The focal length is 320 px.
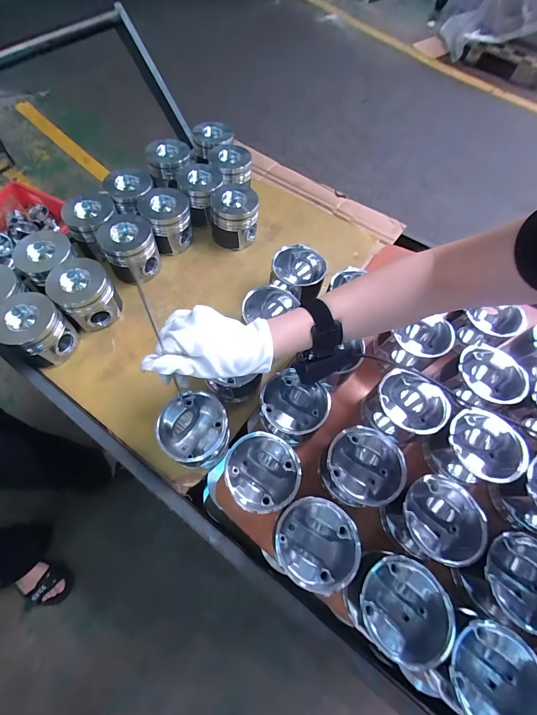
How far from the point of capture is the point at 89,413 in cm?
49.4

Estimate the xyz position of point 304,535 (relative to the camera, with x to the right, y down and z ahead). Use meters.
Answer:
(0.044, 0.226, 0.414)

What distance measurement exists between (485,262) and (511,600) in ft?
1.170

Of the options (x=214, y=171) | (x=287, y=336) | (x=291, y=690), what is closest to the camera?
(x=287, y=336)

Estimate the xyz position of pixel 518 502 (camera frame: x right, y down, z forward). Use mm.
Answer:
(322, 188, 443)

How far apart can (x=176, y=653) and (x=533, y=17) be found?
3252mm

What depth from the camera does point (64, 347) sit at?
0.511 meters

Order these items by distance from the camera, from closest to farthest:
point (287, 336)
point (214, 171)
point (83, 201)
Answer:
point (287, 336), point (83, 201), point (214, 171)

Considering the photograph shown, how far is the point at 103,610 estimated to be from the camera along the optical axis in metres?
0.890

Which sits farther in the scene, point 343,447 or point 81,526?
point 81,526

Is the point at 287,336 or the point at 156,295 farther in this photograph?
the point at 156,295

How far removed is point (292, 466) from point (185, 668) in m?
0.856

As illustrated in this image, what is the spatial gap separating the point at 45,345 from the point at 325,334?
1.427 feet

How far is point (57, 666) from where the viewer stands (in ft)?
2.761

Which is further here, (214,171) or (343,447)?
(214,171)

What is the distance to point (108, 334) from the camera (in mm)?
550

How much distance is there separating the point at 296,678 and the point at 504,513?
2.587ft

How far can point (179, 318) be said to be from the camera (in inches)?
14.36

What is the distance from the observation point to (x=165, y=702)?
32.20 inches

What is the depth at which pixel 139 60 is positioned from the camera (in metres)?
0.738

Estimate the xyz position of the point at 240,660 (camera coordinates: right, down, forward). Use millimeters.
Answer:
(-80, 822, 873)

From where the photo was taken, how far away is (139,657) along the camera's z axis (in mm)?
858

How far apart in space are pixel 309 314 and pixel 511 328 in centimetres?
35.8
